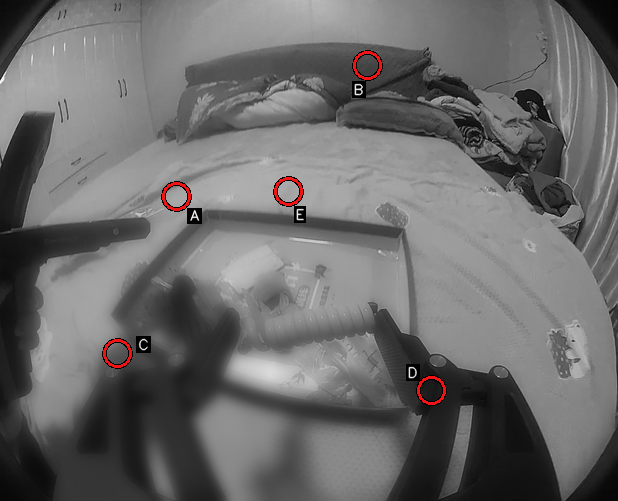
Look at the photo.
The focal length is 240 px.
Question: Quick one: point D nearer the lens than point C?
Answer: yes

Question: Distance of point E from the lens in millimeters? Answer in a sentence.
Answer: I'd estimate 445 millimetres.

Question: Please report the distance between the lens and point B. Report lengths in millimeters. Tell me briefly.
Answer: Estimated at 1377 millimetres.

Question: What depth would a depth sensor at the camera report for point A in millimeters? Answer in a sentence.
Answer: The camera is 464 millimetres from point A.

